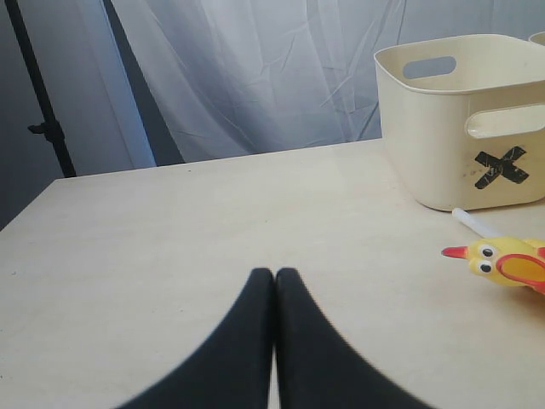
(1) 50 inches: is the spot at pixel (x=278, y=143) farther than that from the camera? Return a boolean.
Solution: False
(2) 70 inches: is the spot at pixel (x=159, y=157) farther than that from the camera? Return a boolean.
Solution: False
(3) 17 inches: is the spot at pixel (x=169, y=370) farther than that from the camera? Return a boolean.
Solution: False
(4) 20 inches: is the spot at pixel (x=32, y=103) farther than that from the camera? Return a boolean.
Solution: True
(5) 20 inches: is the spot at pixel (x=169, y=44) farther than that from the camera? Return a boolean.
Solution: True
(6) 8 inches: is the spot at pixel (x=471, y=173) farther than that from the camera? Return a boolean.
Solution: True
